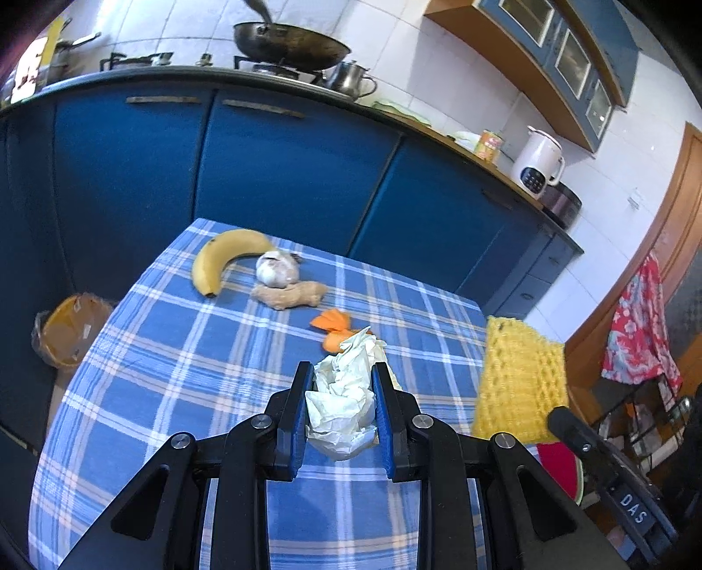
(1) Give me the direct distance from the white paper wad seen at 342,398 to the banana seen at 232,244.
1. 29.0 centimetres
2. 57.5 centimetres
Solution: 1
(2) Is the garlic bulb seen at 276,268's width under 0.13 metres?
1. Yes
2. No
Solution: 1
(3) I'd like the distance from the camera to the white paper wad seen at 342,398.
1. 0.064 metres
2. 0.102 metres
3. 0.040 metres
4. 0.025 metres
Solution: 2
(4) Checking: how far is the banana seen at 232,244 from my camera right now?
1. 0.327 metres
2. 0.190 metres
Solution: 1
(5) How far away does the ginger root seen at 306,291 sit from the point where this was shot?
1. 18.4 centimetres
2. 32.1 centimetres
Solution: 2
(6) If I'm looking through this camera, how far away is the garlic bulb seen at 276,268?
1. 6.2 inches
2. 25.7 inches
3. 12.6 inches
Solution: 3
